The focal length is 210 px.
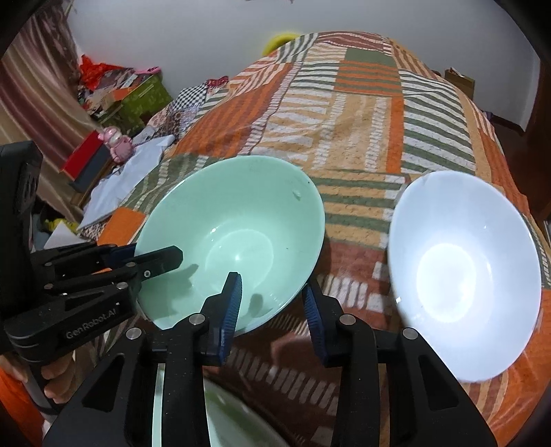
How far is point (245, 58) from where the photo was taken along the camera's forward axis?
42.70 inches

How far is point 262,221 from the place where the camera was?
0.576ft

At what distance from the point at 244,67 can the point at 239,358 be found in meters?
1.580

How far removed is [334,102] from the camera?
0.274 meters

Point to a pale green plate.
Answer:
(220,422)

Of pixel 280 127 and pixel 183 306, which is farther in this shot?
pixel 280 127

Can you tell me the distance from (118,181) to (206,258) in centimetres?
70.8

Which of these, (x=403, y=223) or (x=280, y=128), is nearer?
(x=403, y=223)

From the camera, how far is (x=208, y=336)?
0.070 meters

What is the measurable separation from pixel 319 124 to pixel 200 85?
810mm

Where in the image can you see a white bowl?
(461, 268)

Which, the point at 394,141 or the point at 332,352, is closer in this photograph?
the point at 332,352

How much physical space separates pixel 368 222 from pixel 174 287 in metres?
0.160

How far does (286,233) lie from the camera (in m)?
0.160

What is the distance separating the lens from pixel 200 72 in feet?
3.908

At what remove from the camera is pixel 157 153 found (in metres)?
0.647

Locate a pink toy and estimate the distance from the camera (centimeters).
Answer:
[115, 137], 71.3 centimeters

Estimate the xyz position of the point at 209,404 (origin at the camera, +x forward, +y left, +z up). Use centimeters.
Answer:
(9.1, 3.6, -10.6)

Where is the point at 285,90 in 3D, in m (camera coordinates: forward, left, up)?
(0.308, -0.027, 0.236)

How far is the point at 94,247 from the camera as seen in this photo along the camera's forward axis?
131 mm
